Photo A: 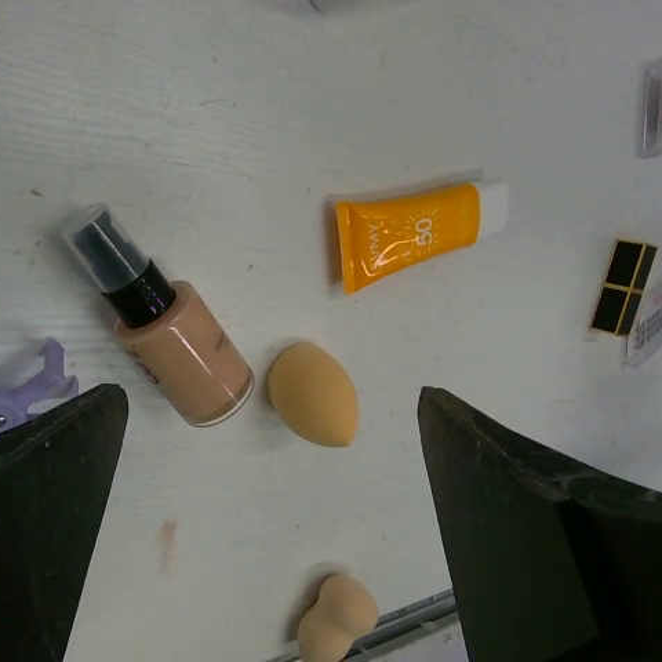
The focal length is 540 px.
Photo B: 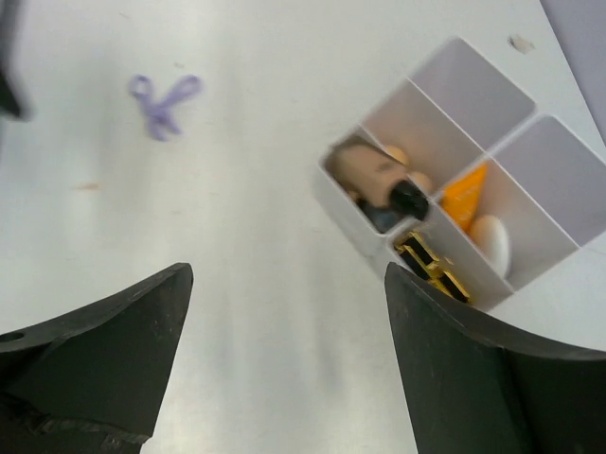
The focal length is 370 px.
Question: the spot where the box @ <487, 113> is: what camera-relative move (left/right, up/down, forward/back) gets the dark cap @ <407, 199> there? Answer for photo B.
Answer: right: 0.08m, then up: 0.08m, then forward: 0.03m

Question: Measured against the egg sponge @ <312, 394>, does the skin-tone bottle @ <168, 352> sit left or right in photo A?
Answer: left

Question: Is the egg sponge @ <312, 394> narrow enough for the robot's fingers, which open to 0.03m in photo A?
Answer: no

